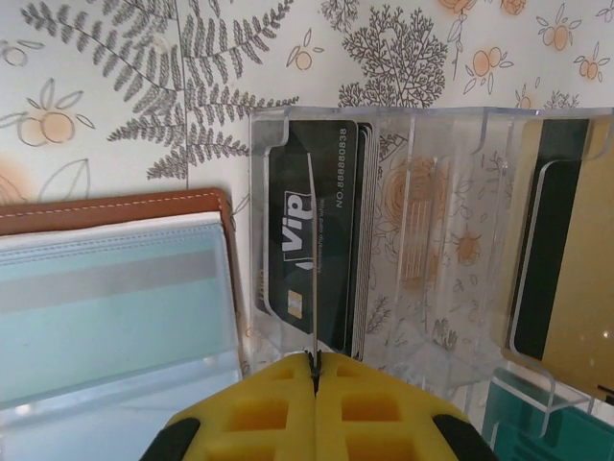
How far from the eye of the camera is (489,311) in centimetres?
14.9

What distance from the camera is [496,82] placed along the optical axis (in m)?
0.205

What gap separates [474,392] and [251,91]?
0.158m

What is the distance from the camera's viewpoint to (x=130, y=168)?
14.6 cm

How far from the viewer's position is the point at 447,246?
0.220m

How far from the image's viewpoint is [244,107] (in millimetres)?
157

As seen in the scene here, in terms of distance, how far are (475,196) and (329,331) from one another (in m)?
0.130

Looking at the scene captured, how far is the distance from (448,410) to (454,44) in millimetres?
184

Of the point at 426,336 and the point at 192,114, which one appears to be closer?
the point at 192,114

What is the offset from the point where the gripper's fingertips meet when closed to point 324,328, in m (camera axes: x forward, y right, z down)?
(0.053, 0.005, 0.003)

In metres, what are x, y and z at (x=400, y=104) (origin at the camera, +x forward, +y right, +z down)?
(0.186, 0.045, -0.063)

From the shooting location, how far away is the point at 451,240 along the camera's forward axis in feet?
0.721

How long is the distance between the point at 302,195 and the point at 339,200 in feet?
0.061

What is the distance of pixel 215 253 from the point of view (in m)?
0.157

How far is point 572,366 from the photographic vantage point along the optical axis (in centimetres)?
12.9

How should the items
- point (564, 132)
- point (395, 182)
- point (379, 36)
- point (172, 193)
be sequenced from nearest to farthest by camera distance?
1. point (564, 132)
2. point (172, 193)
3. point (379, 36)
4. point (395, 182)

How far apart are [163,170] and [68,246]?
4.5 cm

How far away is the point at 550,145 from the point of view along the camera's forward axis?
121 millimetres

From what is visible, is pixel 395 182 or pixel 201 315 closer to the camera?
pixel 201 315

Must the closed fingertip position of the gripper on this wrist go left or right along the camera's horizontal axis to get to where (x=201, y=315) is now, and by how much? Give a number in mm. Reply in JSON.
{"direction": "left", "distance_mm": 47}

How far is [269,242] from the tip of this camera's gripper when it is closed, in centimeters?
7.8

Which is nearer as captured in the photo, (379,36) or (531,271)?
(531,271)

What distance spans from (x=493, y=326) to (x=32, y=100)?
0.624 ft

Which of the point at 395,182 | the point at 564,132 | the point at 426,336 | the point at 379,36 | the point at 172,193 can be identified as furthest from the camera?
the point at 426,336

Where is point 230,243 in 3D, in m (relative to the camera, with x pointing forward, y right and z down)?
(0.168, -0.035, 0.006)

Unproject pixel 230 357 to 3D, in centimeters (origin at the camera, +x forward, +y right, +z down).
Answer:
(17.1, -3.6, 5.8)

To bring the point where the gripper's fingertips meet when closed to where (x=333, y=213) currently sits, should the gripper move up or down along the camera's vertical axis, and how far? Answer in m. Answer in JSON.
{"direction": "up", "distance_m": 0.041}
